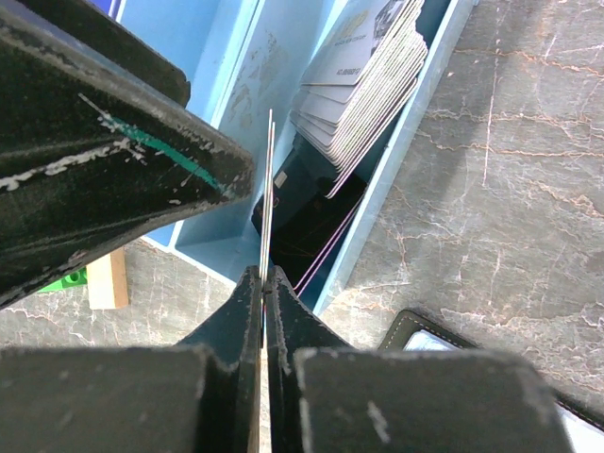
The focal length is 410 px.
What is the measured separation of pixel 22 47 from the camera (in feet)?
0.20

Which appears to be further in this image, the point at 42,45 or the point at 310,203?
the point at 310,203

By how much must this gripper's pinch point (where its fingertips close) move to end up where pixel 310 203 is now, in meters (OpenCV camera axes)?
(0.018, -0.030, 0.076)

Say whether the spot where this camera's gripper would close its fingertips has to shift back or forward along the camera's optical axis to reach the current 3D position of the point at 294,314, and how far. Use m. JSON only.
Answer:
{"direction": "back", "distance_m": 0.053}

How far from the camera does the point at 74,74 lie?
6.7cm

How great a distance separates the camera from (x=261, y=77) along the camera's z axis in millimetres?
185

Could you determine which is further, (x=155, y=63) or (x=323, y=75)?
(x=323, y=75)

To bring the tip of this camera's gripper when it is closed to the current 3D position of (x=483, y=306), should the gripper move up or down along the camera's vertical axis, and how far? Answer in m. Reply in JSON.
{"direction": "down", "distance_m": 0.023}

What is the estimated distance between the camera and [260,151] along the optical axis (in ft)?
0.69

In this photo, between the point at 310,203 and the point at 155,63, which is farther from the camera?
the point at 310,203

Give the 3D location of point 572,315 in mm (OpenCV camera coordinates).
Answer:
(125, 41, 198)

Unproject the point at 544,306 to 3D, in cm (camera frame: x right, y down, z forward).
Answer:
(11.4, 3.8, 20.2)

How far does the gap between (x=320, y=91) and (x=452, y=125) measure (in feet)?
0.24

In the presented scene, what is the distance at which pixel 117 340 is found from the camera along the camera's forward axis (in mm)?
292

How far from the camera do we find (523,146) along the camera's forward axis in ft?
0.67

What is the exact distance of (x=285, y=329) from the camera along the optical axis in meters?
0.09

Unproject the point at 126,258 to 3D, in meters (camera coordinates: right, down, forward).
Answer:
(-0.127, 0.023, 0.286)

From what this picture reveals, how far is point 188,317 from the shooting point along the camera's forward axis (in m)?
0.27

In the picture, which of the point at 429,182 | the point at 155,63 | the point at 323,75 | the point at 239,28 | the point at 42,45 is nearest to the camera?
the point at 42,45

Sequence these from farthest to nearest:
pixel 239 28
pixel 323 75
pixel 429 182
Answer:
pixel 239 28
pixel 429 182
pixel 323 75

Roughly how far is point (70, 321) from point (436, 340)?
26.9 centimetres

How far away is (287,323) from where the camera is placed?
0.300 feet

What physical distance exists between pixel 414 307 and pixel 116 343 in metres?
0.21

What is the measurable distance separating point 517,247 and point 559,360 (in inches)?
2.20

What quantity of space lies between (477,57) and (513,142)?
4.6cm

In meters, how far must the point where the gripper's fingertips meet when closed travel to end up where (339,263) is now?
0.03
